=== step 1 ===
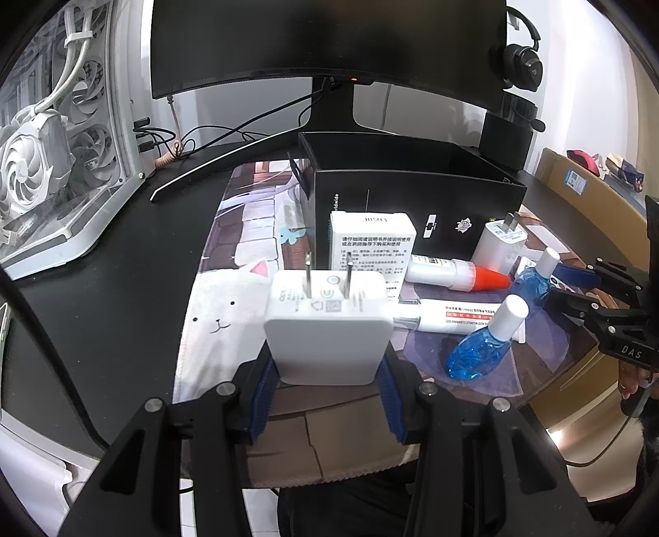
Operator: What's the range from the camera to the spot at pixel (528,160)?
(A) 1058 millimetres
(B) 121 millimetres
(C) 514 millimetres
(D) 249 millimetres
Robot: (C)
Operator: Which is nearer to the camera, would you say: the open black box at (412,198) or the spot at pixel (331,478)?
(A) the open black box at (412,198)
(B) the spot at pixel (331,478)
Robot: (B)
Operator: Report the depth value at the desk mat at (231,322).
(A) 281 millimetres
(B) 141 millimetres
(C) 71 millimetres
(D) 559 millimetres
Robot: (B)
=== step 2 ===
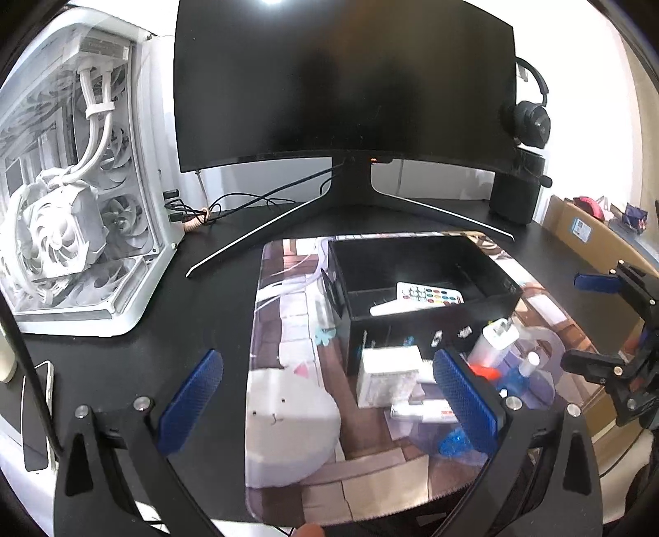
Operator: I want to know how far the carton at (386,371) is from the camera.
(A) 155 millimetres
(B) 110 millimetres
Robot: (A)
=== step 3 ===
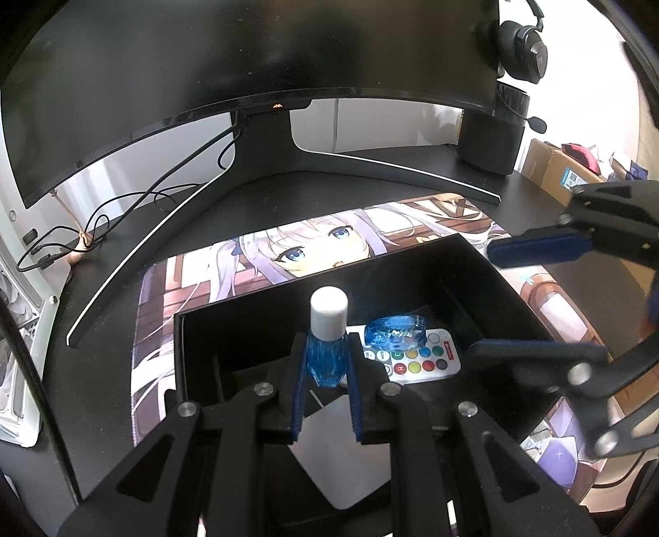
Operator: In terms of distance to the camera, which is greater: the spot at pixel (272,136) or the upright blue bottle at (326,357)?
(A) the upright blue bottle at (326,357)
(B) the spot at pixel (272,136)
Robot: (B)
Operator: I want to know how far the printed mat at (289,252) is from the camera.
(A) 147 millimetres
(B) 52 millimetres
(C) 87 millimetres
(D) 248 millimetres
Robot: (D)
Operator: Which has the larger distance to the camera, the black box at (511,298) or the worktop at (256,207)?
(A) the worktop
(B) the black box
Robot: (A)
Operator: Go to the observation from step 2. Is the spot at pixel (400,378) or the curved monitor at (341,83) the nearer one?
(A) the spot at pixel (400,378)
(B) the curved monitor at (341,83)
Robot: (A)
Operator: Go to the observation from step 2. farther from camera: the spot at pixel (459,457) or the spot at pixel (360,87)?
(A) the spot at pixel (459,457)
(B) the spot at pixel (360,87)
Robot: (B)
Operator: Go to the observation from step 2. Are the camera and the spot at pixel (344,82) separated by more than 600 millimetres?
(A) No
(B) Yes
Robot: (A)
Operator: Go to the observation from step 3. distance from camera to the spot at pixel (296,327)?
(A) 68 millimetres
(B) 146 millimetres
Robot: (B)
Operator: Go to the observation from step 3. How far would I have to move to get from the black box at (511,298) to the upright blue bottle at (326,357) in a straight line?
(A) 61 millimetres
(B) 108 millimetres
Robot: (B)
